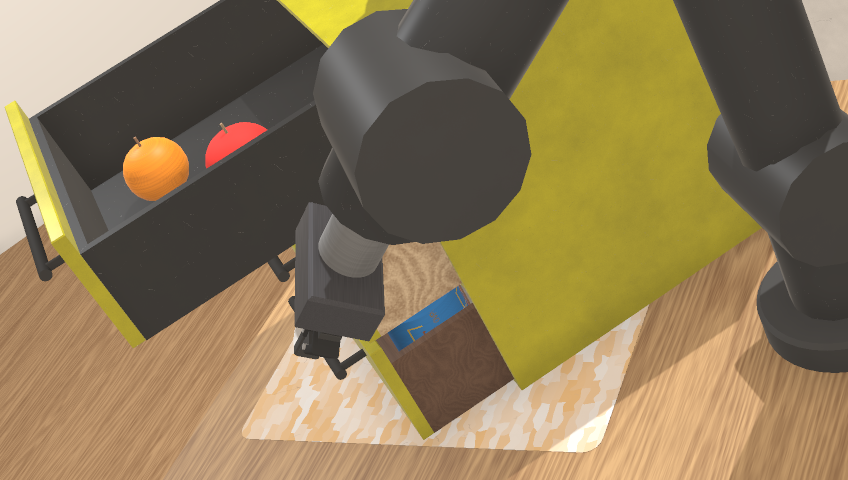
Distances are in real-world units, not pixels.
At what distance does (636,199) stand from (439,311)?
0.210 meters

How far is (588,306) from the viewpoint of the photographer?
1178 millimetres

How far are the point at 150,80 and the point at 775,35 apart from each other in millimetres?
619

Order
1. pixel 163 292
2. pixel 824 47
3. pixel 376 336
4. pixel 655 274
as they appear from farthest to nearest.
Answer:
pixel 824 47, pixel 655 274, pixel 376 336, pixel 163 292

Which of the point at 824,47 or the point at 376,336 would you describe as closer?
the point at 376,336

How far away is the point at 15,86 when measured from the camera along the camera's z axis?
3738 millimetres

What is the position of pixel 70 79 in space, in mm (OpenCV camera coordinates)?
(-1050, -477, 3811)

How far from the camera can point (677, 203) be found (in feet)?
3.829

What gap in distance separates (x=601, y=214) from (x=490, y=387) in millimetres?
193

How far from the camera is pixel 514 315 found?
1149 millimetres

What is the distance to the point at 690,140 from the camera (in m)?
1.142

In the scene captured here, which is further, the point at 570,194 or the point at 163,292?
the point at 570,194

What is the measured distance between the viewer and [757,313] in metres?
1.141

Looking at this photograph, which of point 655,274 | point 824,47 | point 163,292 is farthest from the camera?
point 824,47

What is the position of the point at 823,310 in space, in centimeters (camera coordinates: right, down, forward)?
(32.6, 5.8, 104.7)

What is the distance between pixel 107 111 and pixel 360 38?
51.6cm

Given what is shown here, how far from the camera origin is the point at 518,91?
3.444 ft

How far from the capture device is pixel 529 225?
1113 millimetres

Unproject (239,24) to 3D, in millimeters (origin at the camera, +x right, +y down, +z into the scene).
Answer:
(-180, -210, 1252)

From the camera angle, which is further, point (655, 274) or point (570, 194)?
point (655, 274)

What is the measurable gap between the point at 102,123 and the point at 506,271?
1.392ft

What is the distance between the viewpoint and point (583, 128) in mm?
1091

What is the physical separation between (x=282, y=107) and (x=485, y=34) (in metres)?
0.500
